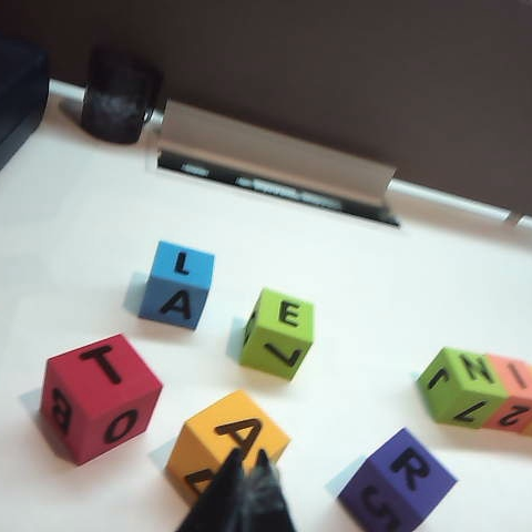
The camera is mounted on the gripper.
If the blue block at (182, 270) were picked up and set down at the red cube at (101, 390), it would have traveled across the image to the left.
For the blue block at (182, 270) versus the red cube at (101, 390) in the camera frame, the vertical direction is up.
